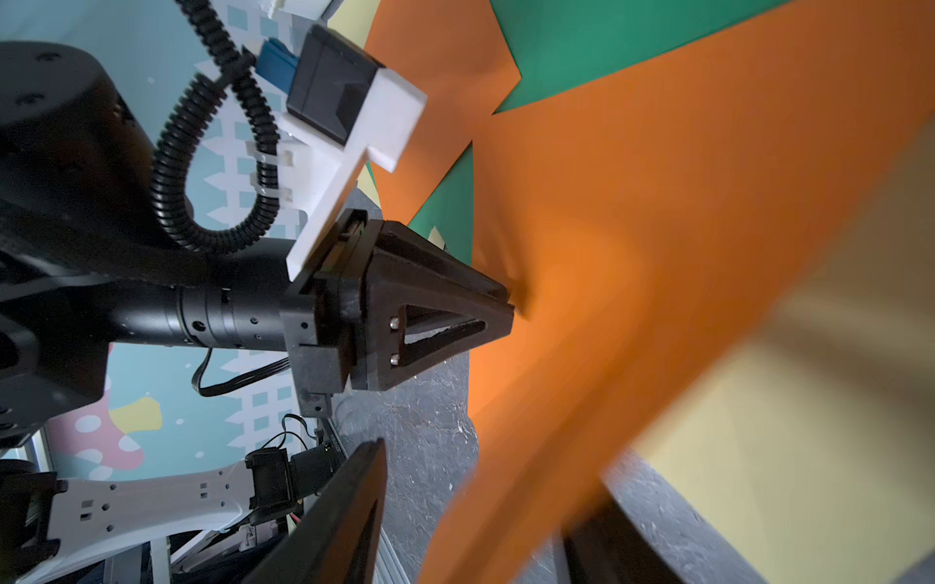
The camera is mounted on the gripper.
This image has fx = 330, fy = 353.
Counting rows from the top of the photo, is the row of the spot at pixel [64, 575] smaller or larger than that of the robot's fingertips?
larger
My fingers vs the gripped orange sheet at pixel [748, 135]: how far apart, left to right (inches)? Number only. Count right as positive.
3.6
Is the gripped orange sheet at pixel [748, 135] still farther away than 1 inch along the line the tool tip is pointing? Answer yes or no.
yes
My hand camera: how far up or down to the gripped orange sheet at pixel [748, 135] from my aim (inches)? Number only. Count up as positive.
3.2
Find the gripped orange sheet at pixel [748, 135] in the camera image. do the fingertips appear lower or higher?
lower
